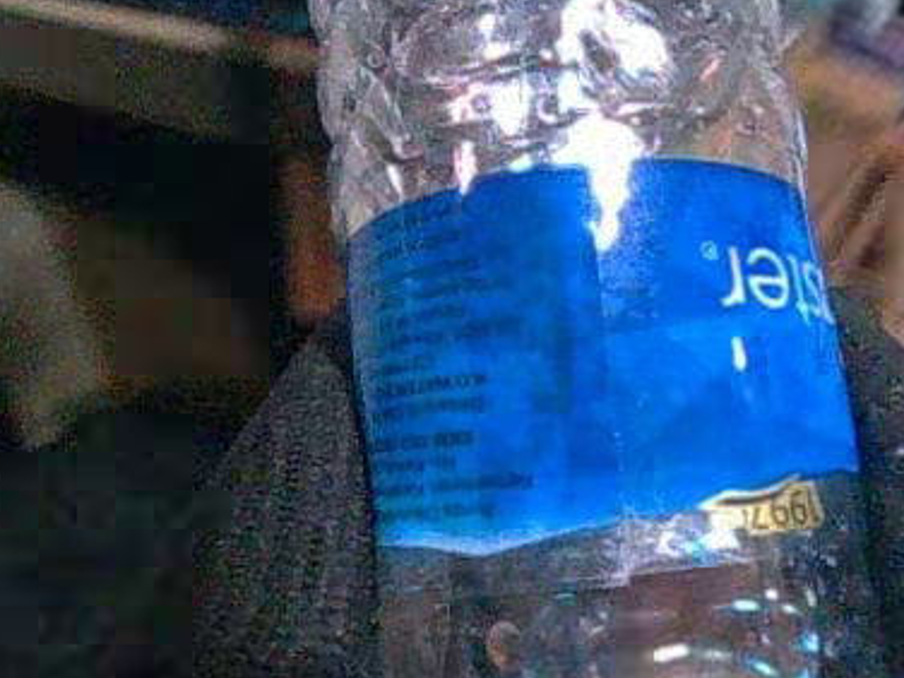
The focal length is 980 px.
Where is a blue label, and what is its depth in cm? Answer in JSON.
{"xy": [583, 357], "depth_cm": 6.8}
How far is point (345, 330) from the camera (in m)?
0.09
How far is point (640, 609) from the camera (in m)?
0.07
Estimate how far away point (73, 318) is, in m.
1.04
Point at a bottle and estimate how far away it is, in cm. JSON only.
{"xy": [631, 621], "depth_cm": 6.5}
